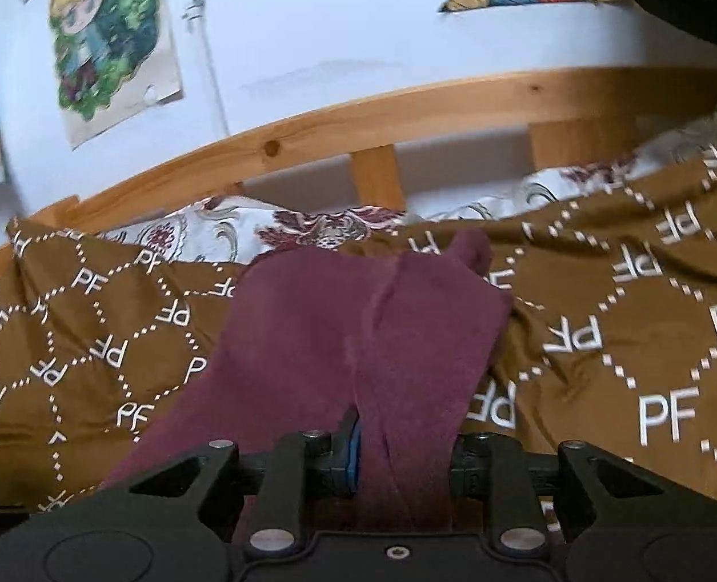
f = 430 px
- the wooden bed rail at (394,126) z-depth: 16.2in
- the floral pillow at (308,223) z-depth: 18.2in
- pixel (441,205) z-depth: 17.6in
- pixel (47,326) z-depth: 12.8in
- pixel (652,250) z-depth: 8.6in
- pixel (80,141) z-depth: 21.8in
